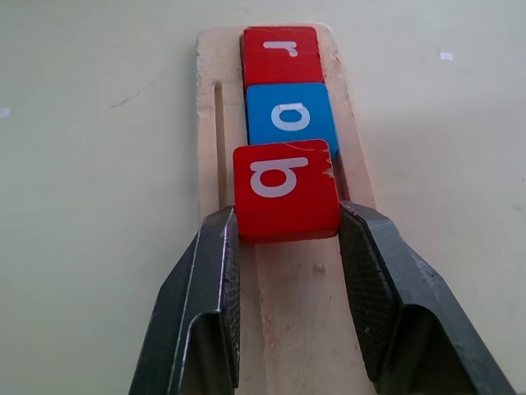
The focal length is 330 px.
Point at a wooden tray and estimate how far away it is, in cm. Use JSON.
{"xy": [300, 349], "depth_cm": 9.0}
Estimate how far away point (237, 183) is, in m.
0.097
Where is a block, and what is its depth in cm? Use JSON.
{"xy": [285, 195], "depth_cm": 9.4}
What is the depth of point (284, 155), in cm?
9.9
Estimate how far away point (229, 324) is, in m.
0.064
